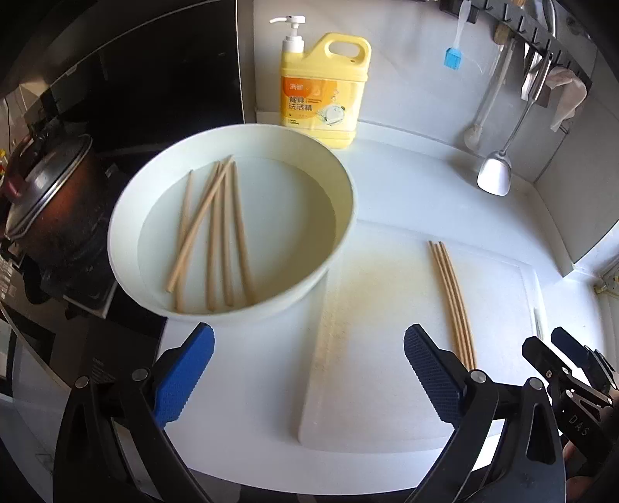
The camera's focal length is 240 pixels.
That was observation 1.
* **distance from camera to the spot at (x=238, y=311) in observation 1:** 16.6 cm
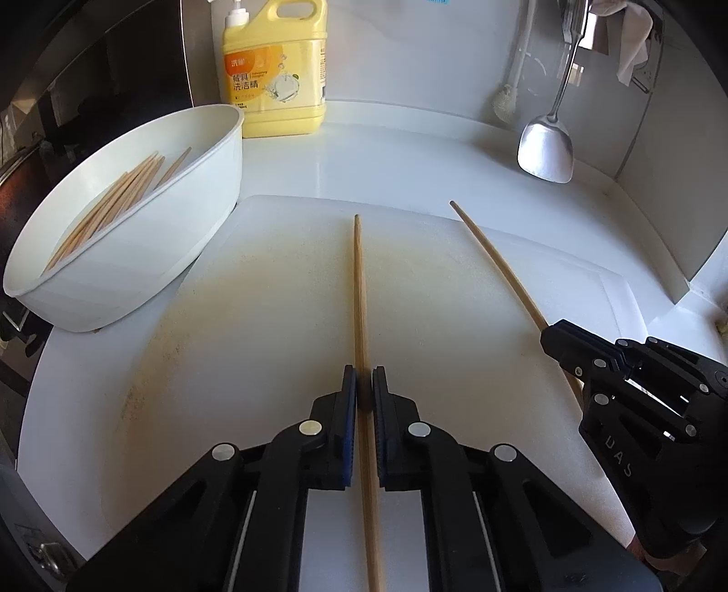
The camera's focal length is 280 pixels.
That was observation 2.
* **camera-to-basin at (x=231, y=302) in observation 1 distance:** 22.6 cm
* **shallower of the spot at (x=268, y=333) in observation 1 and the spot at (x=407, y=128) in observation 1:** The spot at (x=268, y=333) in observation 1
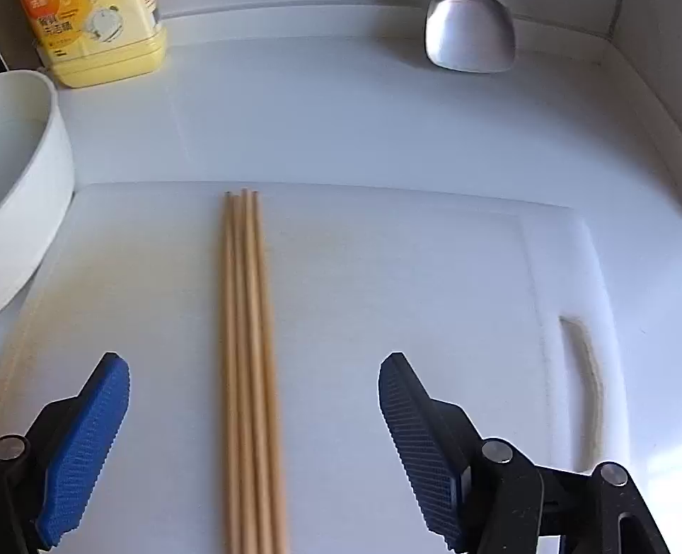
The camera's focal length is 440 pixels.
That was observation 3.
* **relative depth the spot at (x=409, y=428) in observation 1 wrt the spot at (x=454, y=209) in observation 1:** -17.8 cm
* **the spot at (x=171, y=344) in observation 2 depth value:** 13.5 cm
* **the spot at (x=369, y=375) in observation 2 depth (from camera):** 13.1 cm
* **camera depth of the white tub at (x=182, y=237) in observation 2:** 15.1 cm
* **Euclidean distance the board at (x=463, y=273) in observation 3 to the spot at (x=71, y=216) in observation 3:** 28.5 cm
